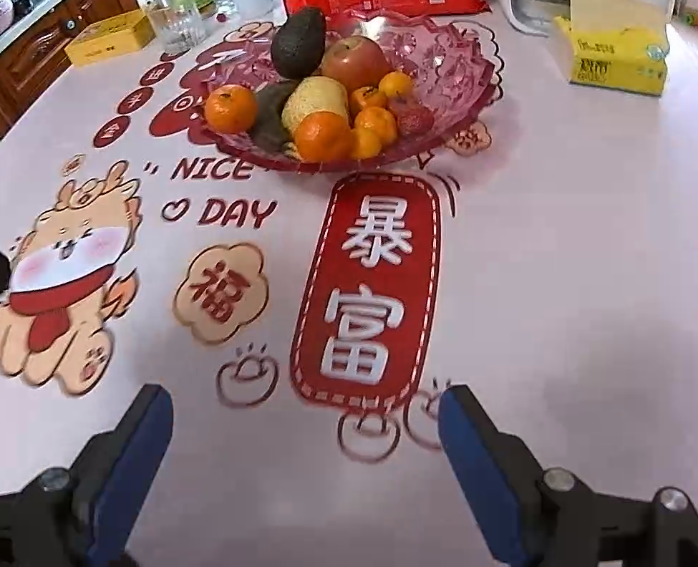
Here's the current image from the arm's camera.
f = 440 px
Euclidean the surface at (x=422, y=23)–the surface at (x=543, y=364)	0.359 m
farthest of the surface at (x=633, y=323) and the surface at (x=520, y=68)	The surface at (x=520, y=68)
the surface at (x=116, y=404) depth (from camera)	0.290 m
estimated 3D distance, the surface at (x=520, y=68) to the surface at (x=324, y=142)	0.303 m
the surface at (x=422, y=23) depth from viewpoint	0.406 m
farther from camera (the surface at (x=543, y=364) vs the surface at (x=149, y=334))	The surface at (x=149, y=334)
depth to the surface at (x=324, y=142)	0.319 m
